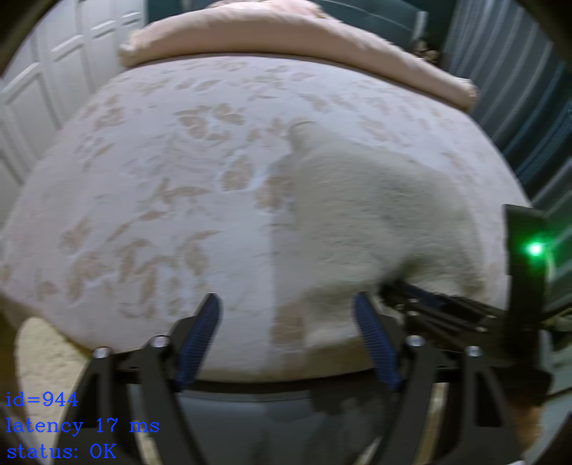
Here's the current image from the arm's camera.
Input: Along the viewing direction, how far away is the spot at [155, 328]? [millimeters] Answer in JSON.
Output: {"result_mm": 175}
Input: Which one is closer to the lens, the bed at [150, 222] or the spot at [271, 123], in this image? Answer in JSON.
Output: {"result": "bed at [150, 222]"}
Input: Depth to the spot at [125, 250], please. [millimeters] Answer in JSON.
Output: {"result_mm": 201}
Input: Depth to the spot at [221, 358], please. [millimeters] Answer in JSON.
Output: {"result_mm": 177}
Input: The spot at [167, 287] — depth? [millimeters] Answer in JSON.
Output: {"result_mm": 195}
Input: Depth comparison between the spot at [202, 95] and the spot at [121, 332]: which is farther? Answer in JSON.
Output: {"result": "spot at [202, 95]"}
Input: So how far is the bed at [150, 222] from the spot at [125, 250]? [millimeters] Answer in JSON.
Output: {"result_mm": 45}
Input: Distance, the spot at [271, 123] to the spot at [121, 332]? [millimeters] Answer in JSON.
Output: {"result_mm": 374}
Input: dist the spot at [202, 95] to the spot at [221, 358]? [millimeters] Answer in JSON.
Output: {"result_mm": 486}
